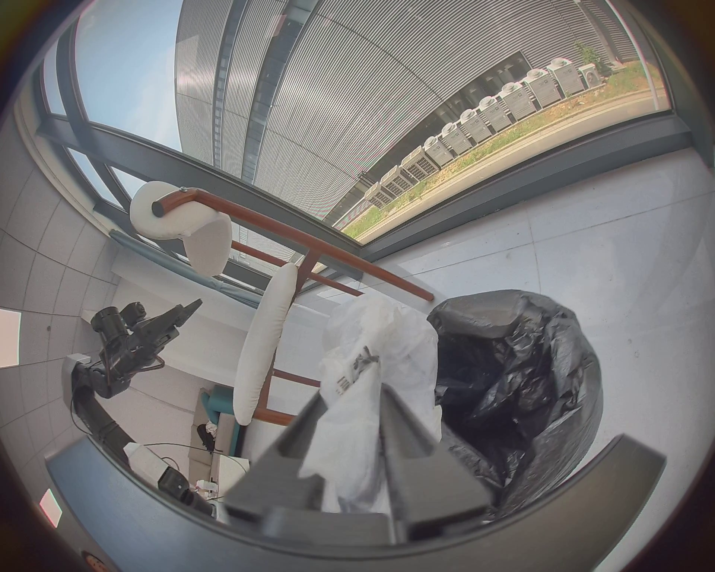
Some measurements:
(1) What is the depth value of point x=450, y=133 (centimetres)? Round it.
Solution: 40 centimetres
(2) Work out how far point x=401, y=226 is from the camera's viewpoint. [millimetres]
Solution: 792 millimetres
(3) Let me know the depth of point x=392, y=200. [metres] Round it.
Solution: 0.70 metres
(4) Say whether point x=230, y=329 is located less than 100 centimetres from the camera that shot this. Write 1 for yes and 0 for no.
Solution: 0
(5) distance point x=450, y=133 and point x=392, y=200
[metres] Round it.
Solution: 0.33 metres
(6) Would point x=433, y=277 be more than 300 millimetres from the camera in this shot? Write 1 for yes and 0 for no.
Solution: 1
